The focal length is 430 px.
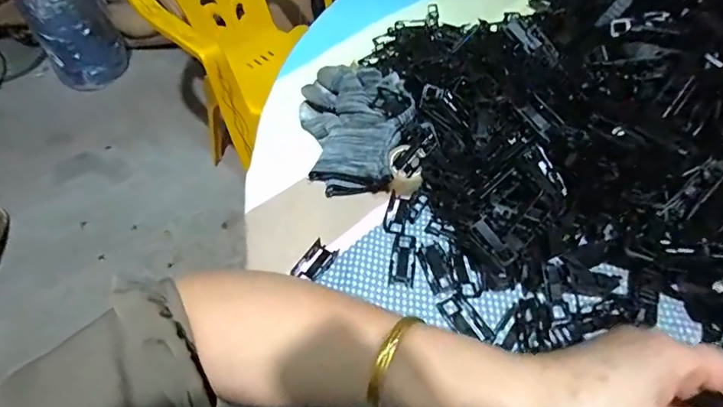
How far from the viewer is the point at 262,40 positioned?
1375 mm

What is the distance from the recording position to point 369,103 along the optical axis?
15.72 inches

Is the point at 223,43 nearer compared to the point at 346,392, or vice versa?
the point at 346,392

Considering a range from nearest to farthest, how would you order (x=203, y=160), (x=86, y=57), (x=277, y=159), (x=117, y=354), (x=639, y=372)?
(x=639, y=372) → (x=117, y=354) → (x=277, y=159) → (x=203, y=160) → (x=86, y=57)

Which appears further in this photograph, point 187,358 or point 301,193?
point 301,193

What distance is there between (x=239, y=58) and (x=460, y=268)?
122.8 cm

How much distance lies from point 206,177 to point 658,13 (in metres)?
1.499

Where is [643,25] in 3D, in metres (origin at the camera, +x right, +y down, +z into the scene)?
(0.219, -0.138, 0.331)

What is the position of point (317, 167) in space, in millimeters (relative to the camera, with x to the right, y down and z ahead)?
(-38, -32, 374)

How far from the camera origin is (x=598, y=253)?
317 mm

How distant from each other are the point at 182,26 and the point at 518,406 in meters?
1.083

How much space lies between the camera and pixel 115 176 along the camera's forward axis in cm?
162.7

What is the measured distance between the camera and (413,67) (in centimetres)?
41.1

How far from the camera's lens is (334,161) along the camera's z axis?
0.373 m

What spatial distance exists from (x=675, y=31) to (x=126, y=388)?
43.7 centimetres

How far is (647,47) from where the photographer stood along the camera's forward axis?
33.4 centimetres

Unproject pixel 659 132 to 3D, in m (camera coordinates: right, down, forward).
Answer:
(0.221, -0.052, 0.315)

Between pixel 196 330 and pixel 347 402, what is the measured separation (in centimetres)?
9.7

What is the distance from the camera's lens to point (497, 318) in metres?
0.297

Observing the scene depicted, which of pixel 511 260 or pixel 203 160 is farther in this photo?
pixel 203 160

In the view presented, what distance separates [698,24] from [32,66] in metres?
2.681

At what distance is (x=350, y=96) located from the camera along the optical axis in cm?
40.5

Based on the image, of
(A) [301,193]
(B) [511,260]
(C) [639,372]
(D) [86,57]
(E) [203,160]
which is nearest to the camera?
(C) [639,372]
